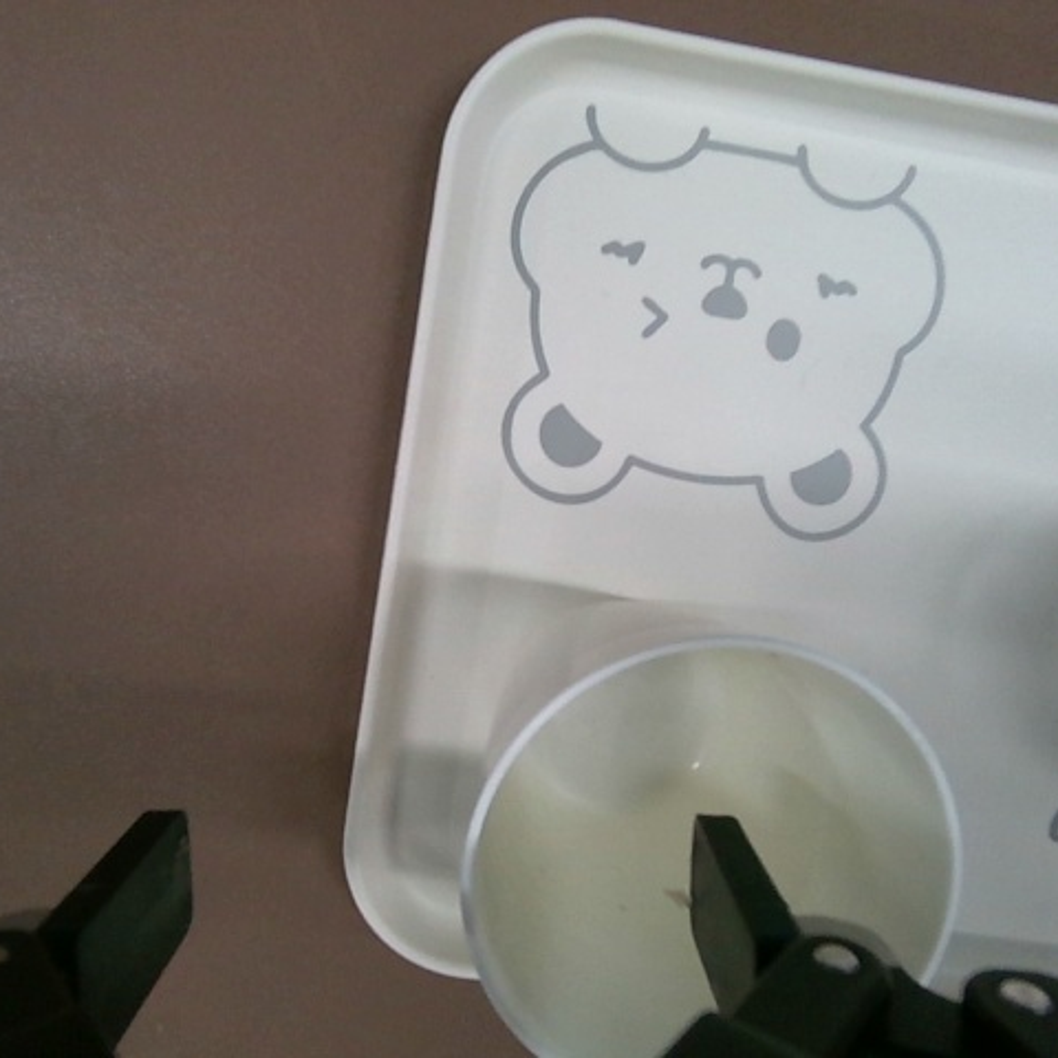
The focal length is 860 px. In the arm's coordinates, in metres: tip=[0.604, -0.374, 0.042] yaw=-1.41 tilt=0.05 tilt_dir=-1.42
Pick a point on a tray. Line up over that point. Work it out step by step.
Tray: pixel (1017, 331)
Where the gripper would land: (443, 774)
Gap right in the image ≈ 0.142 m
Gap up in the image ≈ 0.106 m
Image right, in the arm's axes = (cos(yaw), sin(yaw)) = (cos(-1.41), sin(-1.41)) = (0.160, -0.987)
Image up, in the arm's axes = (-sin(yaw), cos(yaw)) = (0.987, 0.160)
Move = gap right × image right + gap up × image up = 0.142 × (0.160, -0.987) + 0.106 × (0.987, 0.160) = (0.127, -0.123) m
Goal = tip + move = (0.604, -0.374) + (0.127, -0.123) = (0.731, -0.497) m
Distance to move = √(0.127² + (-0.123)²) = 0.177 m
Lined up before moving (within 0.02 m)? 0.177 ≥ 0.02, so no
